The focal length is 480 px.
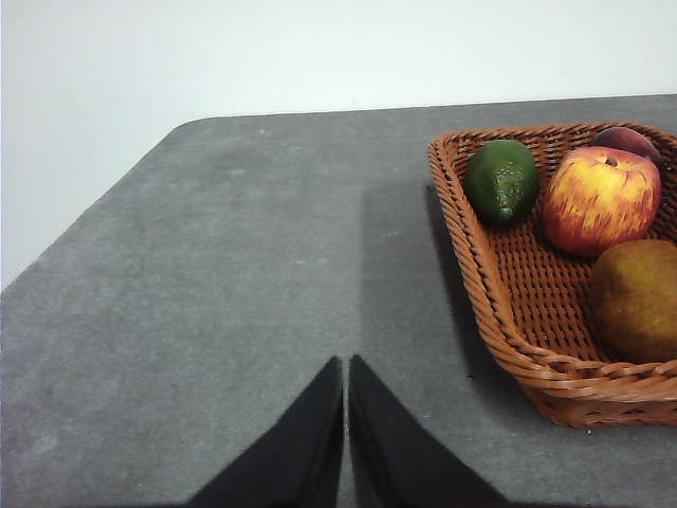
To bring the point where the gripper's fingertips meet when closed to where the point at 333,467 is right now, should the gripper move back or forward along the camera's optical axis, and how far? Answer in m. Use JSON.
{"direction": "back", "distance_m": 0.021}

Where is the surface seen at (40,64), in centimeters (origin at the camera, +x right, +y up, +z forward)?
(-43.0, 26.8, 67.6)

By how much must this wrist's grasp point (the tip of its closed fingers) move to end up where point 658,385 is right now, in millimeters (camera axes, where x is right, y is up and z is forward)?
(118, -21, 62)

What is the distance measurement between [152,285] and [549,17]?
0.589 m

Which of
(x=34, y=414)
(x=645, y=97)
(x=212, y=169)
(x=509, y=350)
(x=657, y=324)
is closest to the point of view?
(x=509, y=350)

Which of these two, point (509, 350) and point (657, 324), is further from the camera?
point (657, 324)

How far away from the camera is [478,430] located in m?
0.240

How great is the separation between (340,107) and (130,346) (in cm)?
49.4

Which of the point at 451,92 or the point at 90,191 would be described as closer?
the point at 451,92

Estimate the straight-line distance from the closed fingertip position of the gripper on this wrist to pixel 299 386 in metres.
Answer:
0.156

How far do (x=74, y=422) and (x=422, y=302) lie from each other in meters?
0.217

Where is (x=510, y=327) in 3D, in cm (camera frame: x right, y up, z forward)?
(7.1, -3.2, 21.0)

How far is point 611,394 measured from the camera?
0.185 metres

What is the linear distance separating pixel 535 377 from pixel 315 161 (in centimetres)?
40.6

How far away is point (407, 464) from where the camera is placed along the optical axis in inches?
2.96

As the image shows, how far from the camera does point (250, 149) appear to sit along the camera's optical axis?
60.3cm

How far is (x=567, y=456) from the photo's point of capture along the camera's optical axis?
0.226 meters

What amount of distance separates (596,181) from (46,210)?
0.816 metres

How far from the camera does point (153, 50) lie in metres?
0.665

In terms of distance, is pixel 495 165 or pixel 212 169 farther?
pixel 212 169

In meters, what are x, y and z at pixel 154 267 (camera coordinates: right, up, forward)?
(-0.152, -0.010, 0.381)

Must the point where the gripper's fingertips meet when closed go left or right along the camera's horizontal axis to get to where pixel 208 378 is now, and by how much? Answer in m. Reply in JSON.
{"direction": "left", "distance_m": 0.081}

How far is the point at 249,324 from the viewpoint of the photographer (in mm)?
318

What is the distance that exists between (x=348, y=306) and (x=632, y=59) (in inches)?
23.22

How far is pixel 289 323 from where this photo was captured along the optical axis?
0.317 m

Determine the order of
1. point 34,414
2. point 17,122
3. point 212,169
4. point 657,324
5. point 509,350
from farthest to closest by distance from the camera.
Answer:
point 17,122
point 212,169
point 34,414
point 657,324
point 509,350

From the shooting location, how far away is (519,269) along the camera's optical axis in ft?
1.098
